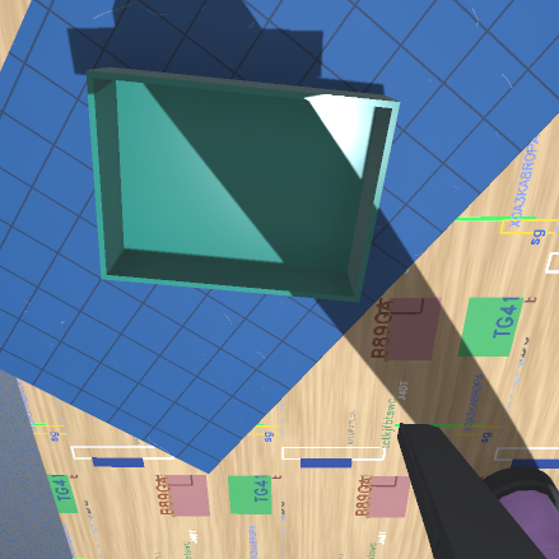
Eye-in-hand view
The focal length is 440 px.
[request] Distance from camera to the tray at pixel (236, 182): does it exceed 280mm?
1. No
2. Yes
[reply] 2. Yes
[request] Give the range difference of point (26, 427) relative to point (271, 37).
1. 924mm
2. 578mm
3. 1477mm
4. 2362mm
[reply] 3. 1477mm
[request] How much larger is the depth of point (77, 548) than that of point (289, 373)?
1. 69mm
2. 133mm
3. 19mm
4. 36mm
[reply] 2. 133mm
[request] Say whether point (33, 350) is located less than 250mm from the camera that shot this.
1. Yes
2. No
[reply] 2. No
